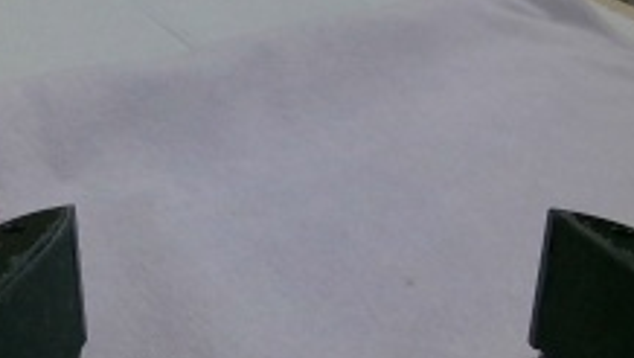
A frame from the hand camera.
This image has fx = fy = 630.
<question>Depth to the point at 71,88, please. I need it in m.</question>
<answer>Maybe 0.201 metres.</answer>
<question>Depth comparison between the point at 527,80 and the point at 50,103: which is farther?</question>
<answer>That would be the point at 527,80.</answer>
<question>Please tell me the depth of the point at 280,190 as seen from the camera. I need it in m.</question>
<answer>It's roughly 0.222 metres from the lens.</answer>
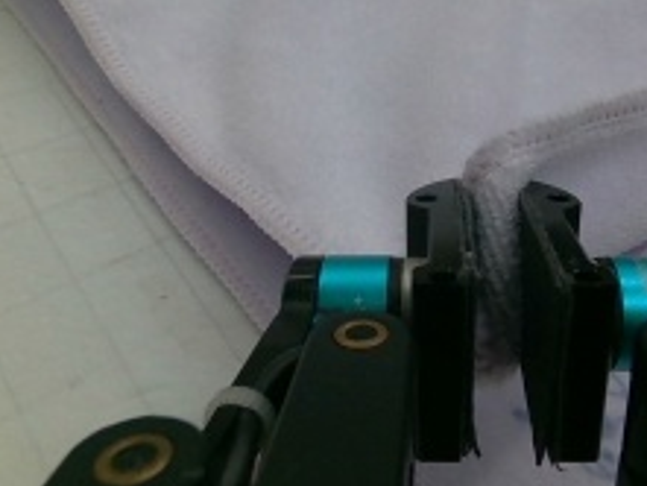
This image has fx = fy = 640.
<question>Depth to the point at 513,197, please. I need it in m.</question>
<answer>Maybe 0.104 metres.</answer>
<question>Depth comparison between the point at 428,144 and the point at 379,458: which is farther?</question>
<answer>That would be the point at 428,144.</answer>
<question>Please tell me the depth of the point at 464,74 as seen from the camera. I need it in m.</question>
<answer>It's roughly 0.199 metres from the lens.</answer>
